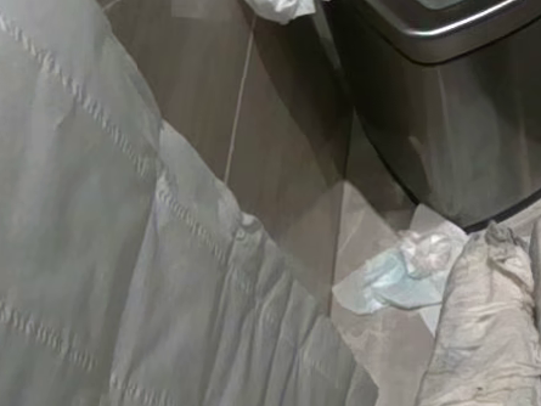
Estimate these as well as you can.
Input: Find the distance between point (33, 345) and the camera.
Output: 17.3 centimetres
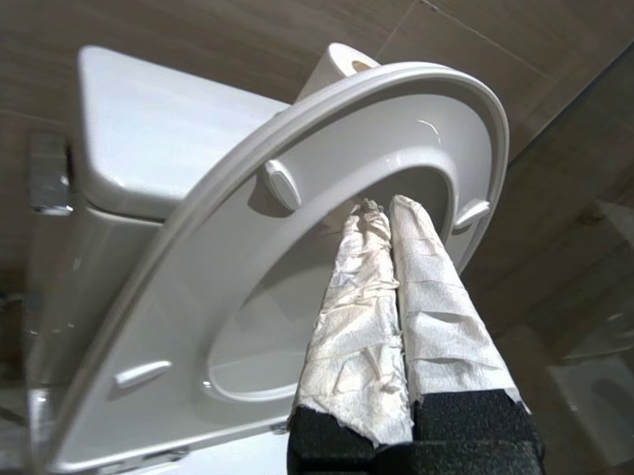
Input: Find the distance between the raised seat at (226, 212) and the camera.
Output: 32.2 centimetres
